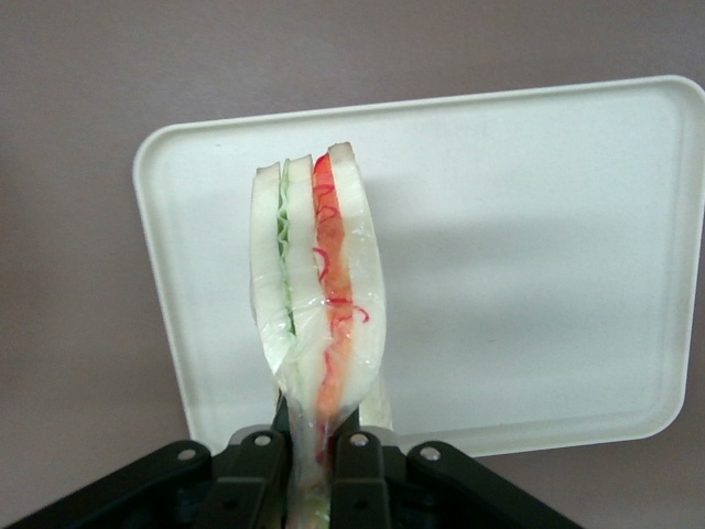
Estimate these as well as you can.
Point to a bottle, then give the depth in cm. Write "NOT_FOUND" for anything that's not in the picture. NOT_FOUND
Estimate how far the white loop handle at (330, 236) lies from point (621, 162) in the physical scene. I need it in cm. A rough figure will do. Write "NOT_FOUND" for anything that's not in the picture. NOT_FOUND
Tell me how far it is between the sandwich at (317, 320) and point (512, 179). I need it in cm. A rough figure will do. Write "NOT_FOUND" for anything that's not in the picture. 21
